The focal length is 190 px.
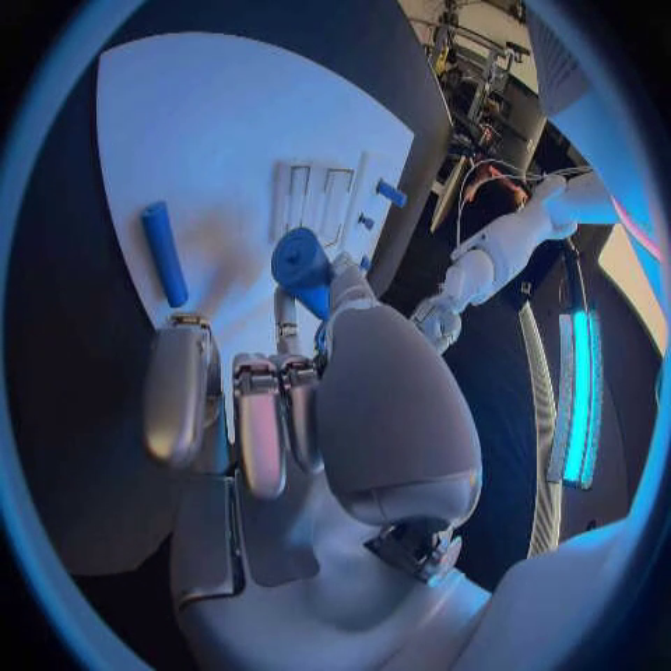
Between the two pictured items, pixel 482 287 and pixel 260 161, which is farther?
pixel 482 287

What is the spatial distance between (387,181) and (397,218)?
0.17 m

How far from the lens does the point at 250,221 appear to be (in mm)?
122

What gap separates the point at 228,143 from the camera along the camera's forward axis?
0.251ft

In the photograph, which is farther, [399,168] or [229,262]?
[399,168]

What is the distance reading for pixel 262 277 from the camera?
16.2 centimetres

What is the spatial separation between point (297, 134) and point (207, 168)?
2.70 inches

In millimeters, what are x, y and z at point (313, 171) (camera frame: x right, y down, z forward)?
(-14, -102, 126)

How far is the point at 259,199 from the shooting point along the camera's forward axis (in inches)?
4.57

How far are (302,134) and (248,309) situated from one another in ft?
0.43

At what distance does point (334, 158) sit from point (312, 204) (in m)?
0.05

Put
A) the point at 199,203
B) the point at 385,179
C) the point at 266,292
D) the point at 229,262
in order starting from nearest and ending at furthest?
the point at 199,203
the point at 229,262
the point at 266,292
the point at 385,179

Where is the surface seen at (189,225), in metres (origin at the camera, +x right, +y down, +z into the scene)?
(-0.084, -0.051, 0.085)

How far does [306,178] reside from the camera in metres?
0.12

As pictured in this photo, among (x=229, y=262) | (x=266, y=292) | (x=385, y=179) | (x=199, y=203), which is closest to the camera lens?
(x=199, y=203)

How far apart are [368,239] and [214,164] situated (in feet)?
0.91

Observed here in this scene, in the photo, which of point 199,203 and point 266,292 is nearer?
point 199,203

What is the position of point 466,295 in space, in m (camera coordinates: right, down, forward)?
(0.263, -0.060, 0.309)

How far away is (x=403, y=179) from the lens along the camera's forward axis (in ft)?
1.00

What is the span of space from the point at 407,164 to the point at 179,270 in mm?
380

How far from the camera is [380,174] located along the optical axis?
225mm

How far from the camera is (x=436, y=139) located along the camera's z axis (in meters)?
0.34

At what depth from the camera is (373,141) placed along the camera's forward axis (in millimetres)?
175
